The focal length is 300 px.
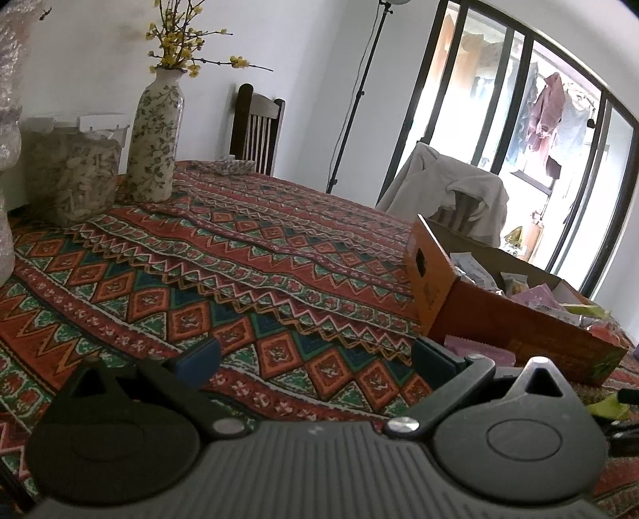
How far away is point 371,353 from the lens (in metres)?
0.227

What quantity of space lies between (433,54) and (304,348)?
2.209 metres

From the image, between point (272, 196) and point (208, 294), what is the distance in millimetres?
362

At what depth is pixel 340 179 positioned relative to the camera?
6.160 feet

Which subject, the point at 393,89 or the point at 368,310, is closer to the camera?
the point at 368,310

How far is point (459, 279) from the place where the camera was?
231 millimetres

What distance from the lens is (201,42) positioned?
324 mm

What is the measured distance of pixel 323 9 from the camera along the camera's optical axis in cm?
107.7

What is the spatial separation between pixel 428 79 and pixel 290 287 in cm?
208.7

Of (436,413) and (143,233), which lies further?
(143,233)

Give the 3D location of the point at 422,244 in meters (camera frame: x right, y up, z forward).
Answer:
(0.133, 0.027, 0.361)

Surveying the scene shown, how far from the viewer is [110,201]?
30.6cm

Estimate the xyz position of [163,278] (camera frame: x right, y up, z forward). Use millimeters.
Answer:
(-131, -11, 233)

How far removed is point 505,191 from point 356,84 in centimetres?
104.4

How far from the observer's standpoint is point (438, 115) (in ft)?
5.723

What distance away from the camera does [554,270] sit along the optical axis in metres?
2.039

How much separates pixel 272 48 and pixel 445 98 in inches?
56.48

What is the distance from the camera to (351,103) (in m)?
1.581

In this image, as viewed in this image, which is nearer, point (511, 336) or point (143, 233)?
point (511, 336)

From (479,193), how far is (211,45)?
44.52 inches

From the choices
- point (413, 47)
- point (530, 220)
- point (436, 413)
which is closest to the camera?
point (436, 413)

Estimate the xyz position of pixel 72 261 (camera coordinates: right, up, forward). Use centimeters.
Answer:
(-22.3, 0.4, 20.5)

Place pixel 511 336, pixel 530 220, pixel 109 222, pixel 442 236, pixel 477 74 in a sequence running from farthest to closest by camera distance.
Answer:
pixel 530 220 > pixel 477 74 > pixel 442 236 > pixel 109 222 > pixel 511 336
